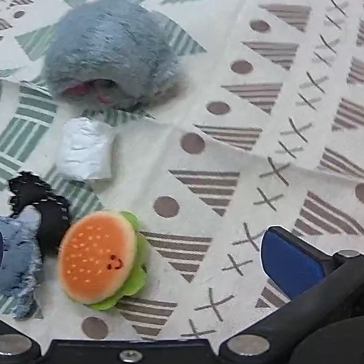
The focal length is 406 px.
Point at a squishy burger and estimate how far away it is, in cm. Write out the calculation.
Location: (103, 255)
Edge pixels: (58, 257), (145, 263)
Span in pixels = sqrt((145 - 58)**2 + (263 - 257)**2) = 87 px
True span ~ 5.3 cm
Depth = focal length * true span / span in pixels = 406 * 5.3 / 87 = 24.7 cm
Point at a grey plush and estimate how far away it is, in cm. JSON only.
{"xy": [110, 56], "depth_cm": 26.5}
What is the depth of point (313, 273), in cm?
9.2
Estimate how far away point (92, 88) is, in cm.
29.6
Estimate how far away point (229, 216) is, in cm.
24.3
